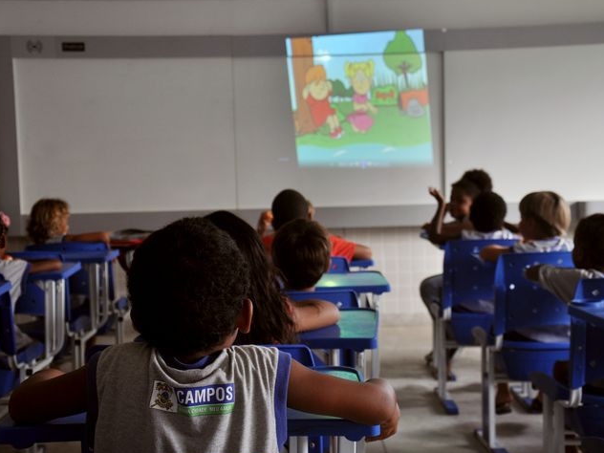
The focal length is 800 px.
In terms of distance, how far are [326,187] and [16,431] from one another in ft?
16.5

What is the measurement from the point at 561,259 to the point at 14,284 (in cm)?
229

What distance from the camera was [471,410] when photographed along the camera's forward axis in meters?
4.06

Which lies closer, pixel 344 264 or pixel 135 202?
pixel 344 264

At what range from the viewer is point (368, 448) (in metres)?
3.52

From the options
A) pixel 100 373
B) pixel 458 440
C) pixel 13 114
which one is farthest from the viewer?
pixel 13 114

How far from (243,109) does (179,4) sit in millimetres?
943

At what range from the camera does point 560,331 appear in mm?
3297

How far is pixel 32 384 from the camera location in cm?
142

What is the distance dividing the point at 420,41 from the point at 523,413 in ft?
10.7

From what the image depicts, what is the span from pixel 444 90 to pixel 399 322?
189 cm

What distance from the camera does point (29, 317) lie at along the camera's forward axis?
252 inches

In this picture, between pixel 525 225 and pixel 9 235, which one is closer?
pixel 525 225

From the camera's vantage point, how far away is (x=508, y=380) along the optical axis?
130 inches

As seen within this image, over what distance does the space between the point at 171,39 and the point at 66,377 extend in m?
5.07

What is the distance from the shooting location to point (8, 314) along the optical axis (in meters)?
3.12

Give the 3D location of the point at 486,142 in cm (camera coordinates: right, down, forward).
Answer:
(146, -66, 632)

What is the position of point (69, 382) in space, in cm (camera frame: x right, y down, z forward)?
(-40, 27, 137)

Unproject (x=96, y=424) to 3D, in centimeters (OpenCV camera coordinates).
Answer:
(-33, 32, 130)

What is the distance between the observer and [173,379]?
4.12 ft

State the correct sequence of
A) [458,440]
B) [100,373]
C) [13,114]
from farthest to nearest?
[13,114]
[458,440]
[100,373]

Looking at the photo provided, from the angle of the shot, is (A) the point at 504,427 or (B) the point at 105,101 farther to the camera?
(B) the point at 105,101

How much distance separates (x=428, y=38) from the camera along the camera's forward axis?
620 cm
